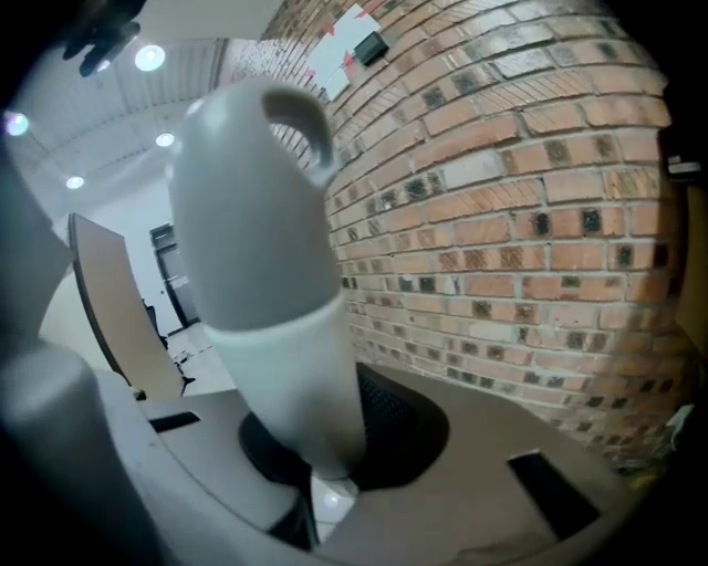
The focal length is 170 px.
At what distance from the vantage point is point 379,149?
0.354 m

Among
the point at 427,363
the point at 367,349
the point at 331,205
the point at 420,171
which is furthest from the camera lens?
the point at 367,349

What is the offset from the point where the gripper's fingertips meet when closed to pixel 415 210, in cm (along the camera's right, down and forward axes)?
(16.3, -21.6, 25.3)

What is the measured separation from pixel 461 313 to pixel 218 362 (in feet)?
8.116

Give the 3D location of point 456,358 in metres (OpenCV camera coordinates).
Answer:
(0.310, 0.228, 0.407)

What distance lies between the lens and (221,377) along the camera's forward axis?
1326 mm

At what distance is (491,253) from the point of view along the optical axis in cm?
27.0

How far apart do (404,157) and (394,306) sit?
420mm

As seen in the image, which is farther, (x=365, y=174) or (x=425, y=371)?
(x=425, y=371)

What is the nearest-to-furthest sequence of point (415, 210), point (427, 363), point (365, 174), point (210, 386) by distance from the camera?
point (415, 210)
point (365, 174)
point (427, 363)
point (210, 386)

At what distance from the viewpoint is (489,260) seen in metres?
0.278

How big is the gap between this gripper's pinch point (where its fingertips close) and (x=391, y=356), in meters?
0.612

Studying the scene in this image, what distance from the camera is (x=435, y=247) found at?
359 millimetres

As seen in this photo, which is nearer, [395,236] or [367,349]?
[395,236]

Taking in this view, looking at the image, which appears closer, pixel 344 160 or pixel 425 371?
pixel 344 160

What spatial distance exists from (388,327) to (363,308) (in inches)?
5.03

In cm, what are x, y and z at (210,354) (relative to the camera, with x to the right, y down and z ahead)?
(-198.6, 107.5, 188.5)

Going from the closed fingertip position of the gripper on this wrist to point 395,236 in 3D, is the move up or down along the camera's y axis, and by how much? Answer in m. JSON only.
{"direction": "up", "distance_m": 0.170}

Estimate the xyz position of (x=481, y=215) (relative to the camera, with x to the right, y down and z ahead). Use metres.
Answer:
(0.256, -0.125, 0.260)

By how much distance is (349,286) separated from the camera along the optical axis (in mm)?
672

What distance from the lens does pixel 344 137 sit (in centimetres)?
40.7

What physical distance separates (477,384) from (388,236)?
1.670 feet

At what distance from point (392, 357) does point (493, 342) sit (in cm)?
39.6

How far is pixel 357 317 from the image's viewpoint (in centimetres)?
70.6

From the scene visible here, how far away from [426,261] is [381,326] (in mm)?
320

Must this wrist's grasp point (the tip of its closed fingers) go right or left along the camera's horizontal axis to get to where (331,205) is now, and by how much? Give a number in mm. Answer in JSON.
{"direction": "left", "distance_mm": 55}

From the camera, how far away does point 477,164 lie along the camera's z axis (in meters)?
0.226
